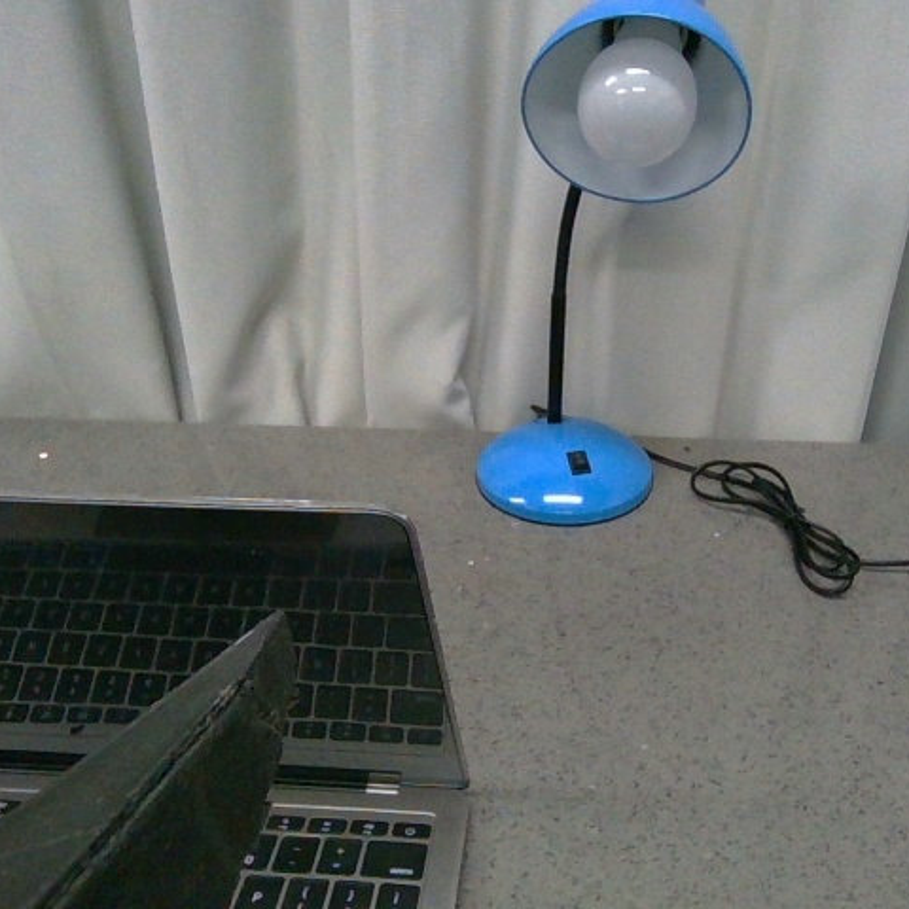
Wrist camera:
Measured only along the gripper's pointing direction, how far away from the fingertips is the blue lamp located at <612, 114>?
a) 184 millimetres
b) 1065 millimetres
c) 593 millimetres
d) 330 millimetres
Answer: d
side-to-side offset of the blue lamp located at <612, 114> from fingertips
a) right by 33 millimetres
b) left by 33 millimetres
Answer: a
